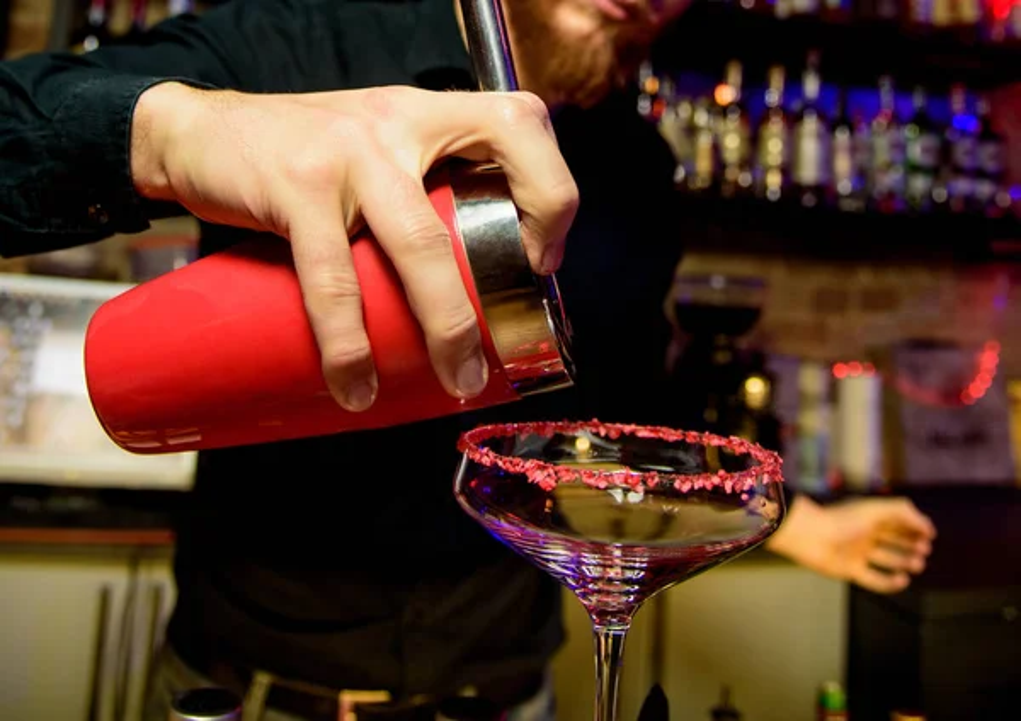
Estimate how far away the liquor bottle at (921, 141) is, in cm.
227.3
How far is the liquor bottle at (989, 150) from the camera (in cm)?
232.4
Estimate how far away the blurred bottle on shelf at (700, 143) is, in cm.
211.5
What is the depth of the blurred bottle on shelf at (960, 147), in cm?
230.9
